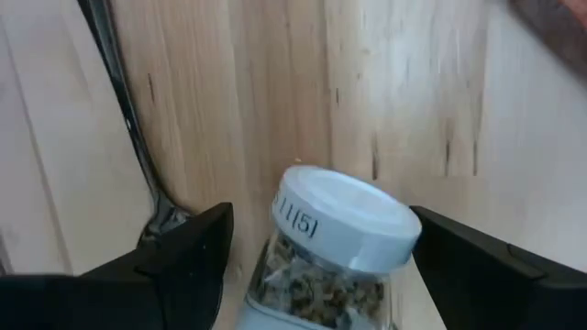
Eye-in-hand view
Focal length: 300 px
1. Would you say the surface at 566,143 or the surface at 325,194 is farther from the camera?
the surface at 566,143
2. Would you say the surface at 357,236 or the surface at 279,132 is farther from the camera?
the surface at 279,132
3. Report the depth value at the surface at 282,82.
10.9 cm
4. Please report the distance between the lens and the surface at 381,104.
10.8 cm
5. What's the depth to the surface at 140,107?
11.6 cm
